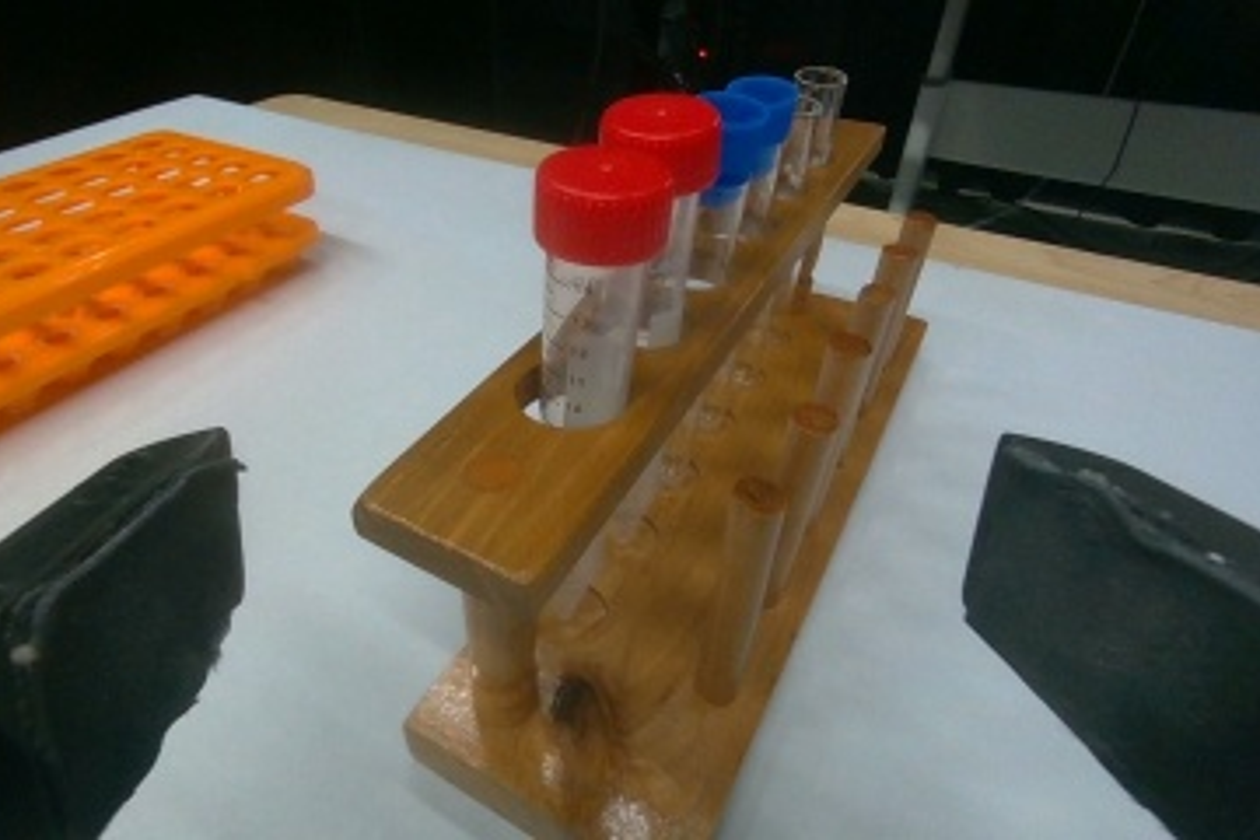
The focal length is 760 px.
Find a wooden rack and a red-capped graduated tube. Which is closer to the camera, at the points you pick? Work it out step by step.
Wooden rack: pixel (589, 715), depth ≈ 16.9 cm
Red-capped graduated tube: pixel (603, 187), depth ≈ 10.8 cm
Depths: 10.8 < 16.9
Answer: red-capped graduated tube
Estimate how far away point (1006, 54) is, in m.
1.546
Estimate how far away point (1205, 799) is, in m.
0.062
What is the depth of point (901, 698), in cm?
18.5
